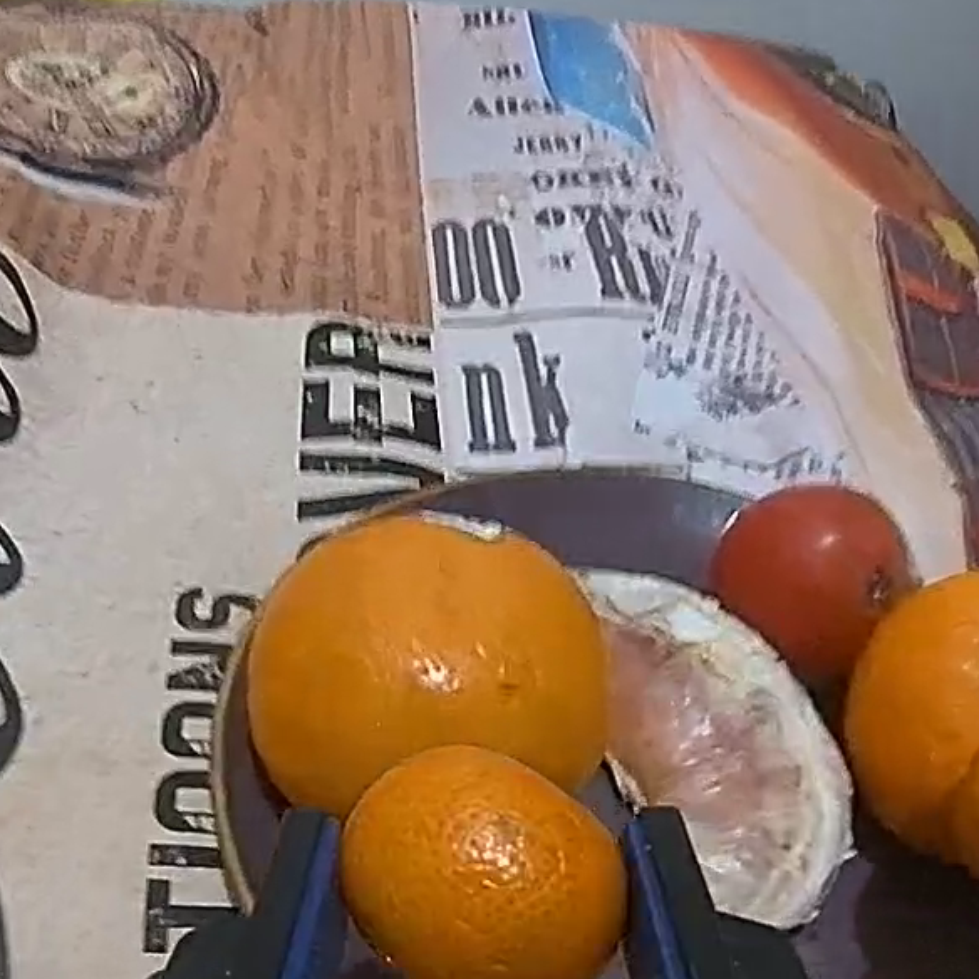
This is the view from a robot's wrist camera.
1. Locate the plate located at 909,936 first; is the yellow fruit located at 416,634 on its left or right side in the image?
left
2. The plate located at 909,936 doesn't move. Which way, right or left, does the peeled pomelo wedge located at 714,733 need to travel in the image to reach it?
right
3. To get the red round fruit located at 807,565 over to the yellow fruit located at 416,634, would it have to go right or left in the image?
left
